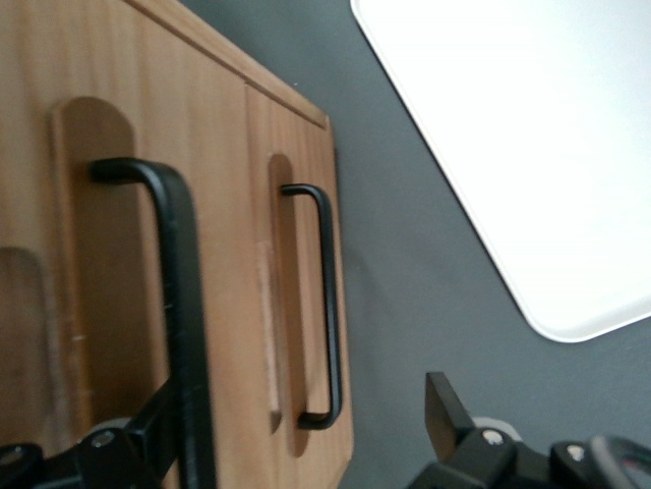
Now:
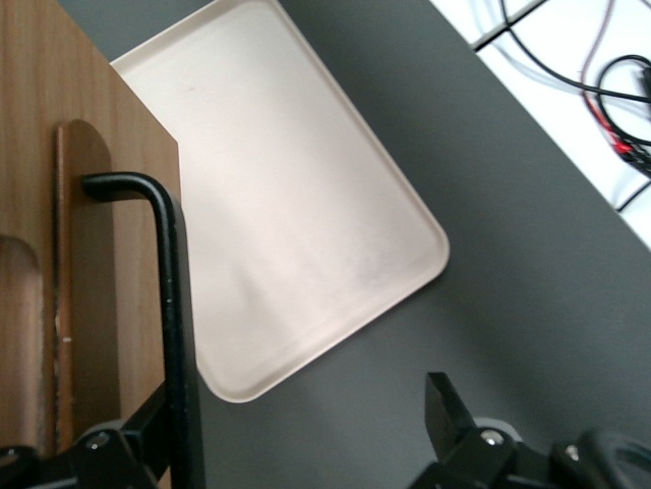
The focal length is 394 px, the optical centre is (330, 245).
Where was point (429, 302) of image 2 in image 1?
out of view
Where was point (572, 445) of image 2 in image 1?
on the gripper
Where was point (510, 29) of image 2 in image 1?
out of view
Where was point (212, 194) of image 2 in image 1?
[537, 92]
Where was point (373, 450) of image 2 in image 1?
out of view
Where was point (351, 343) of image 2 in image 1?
out of view
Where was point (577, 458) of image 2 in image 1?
on the gripper
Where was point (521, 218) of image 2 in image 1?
out of view
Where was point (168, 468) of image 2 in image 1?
on the gripper
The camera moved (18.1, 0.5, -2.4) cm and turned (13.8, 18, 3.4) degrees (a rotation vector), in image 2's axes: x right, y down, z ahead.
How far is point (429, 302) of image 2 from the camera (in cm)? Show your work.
Match in image 1: out of view, so can't triangulate
Depth ≈ 39.0 cm
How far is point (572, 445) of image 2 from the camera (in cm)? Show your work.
Match in image 1: it moves with the camera, so can't triangulate
Depth ≈ 9.1 cm
